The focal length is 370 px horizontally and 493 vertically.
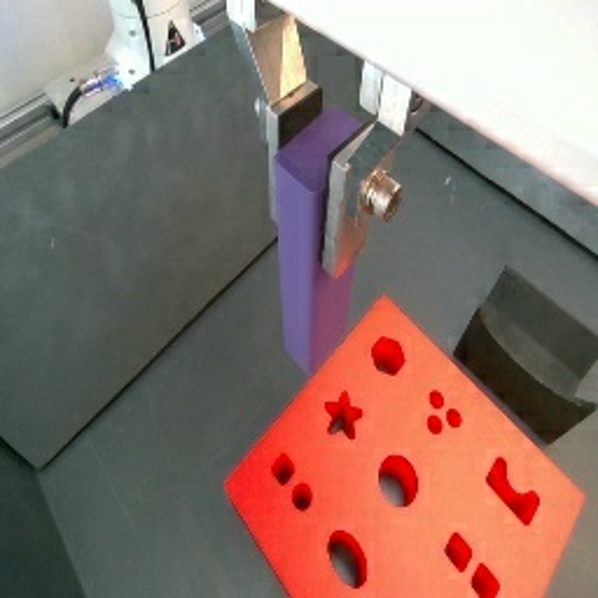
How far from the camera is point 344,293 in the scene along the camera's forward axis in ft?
0.60

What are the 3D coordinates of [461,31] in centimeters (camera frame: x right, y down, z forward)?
(3.0, -3.6, 6.5)

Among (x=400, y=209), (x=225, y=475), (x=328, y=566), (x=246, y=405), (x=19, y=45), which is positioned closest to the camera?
(x=328, y=566)

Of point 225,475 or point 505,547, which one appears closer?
point 505,547

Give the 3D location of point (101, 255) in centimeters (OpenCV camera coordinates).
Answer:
(-20.5, -3.7, 39.2)

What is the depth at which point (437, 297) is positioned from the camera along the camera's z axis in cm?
46.8

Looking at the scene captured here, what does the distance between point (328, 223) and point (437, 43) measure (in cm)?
6.5

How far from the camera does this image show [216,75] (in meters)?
0.44

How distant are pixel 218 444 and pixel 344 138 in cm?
31.9

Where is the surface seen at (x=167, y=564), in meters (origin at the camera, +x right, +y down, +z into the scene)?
(-0.119, 0.188, 0.345)

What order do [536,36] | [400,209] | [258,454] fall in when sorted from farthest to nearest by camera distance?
[400,209] → [258,454] → [536,36]

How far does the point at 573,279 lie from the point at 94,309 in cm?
58.8

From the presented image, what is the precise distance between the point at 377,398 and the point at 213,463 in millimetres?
177

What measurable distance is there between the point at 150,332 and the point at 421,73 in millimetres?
408

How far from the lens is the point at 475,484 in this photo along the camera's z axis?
0.32 meters

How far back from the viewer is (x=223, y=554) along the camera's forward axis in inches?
13.69

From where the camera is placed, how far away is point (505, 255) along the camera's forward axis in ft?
1.62

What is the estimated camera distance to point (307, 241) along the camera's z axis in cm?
13.9

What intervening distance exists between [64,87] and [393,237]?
0.59 m

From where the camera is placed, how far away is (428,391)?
361 millimetres

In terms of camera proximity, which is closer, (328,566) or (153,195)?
(328,566)

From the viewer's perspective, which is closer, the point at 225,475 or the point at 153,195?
the point at 225,475

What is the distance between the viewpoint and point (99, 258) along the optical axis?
391mm
